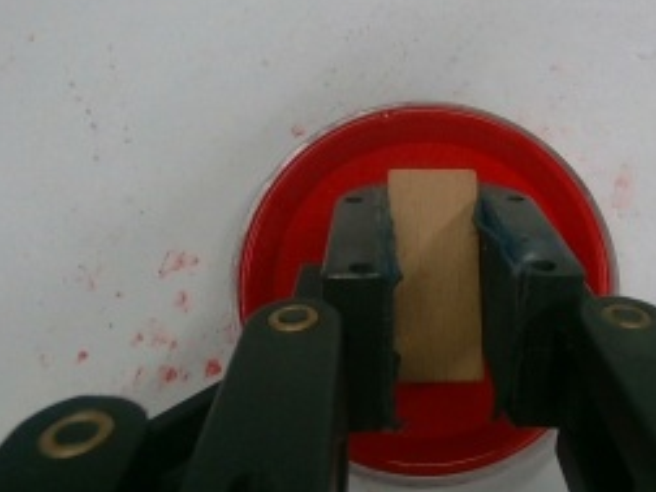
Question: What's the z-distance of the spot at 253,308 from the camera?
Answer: ~12 cm

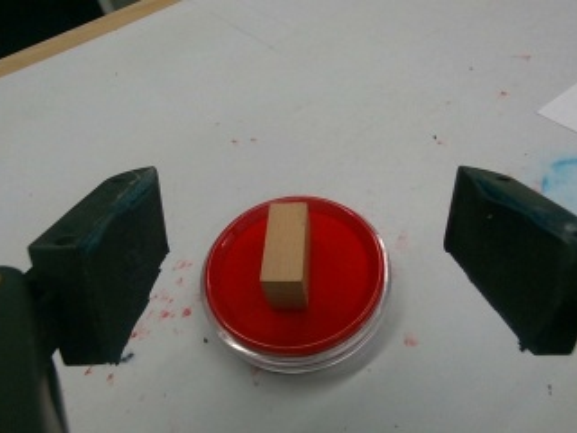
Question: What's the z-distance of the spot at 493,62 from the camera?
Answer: ~26 cm

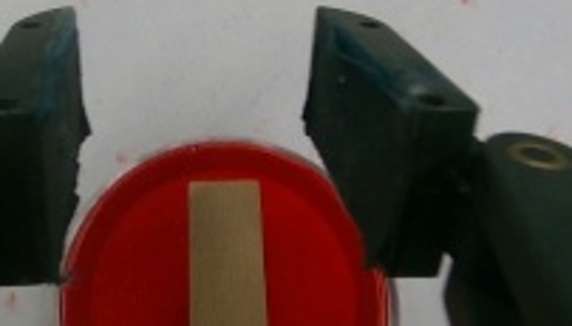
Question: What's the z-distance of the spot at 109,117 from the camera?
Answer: ~18 cm

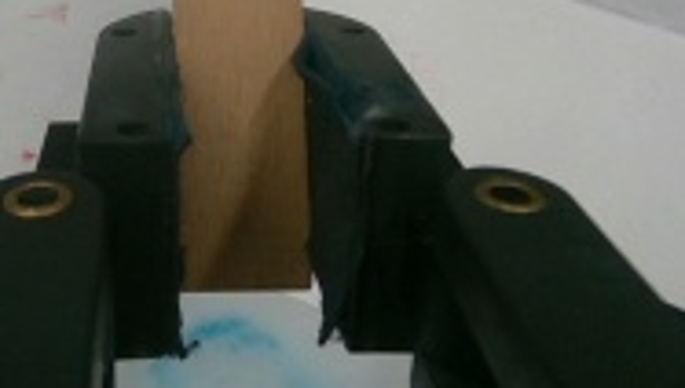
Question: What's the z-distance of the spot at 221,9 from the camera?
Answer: ~10 cm

